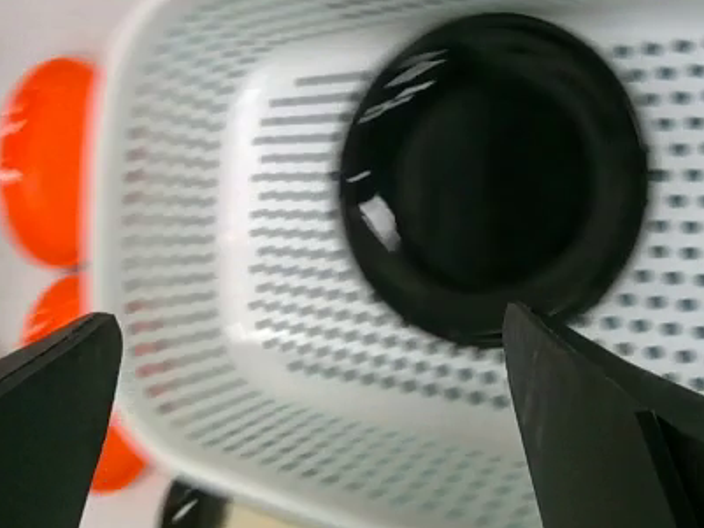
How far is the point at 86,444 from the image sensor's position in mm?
128

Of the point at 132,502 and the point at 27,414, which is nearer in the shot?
the point at 27,414

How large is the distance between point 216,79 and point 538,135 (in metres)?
0.18

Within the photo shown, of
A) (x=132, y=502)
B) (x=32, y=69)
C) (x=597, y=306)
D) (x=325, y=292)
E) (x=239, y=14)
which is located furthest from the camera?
(x=32, y=69)

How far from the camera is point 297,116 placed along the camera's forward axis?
0.39 meters

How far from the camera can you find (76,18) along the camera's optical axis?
492mm

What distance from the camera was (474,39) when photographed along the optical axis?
305mm

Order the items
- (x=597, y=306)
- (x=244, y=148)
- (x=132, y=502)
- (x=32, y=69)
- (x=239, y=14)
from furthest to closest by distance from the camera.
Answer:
(x=32, y=69) > (x=132, y=502) > (x=244, y=148) > (x=239, y=14) > (x=597, y=306)

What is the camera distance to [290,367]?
393mm

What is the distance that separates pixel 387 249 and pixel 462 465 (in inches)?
4.07

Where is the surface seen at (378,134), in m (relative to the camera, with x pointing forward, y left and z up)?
(0.333, -0.012, 0.063)

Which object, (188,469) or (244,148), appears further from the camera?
(244,148)

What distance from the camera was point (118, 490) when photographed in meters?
0.47

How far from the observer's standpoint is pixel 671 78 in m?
0.28

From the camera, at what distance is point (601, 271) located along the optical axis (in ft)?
0.92

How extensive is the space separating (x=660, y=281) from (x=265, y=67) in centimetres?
23.5

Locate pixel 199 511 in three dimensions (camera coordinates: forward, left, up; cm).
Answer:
(43.1, 9.4, -15.2)

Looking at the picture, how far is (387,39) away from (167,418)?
22.2 cm

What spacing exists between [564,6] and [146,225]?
0.24 m

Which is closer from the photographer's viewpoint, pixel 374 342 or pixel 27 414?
pixel 27 414

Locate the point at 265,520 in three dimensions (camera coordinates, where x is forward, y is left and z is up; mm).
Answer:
(411, 51, -150)

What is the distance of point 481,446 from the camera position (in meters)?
0.33

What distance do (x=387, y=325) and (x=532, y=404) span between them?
229 millimetres
